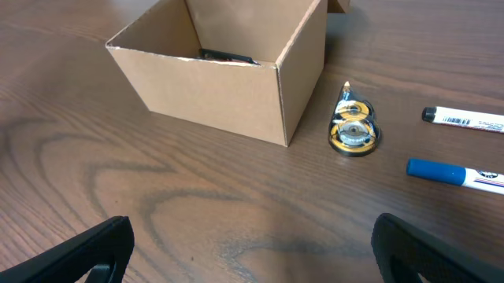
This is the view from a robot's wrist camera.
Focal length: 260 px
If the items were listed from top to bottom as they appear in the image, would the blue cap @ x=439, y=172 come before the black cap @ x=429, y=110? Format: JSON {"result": "no"}
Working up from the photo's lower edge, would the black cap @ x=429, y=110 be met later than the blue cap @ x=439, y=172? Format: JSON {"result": "yes"}
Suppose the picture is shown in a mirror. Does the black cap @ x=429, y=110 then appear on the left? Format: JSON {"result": "yes"}
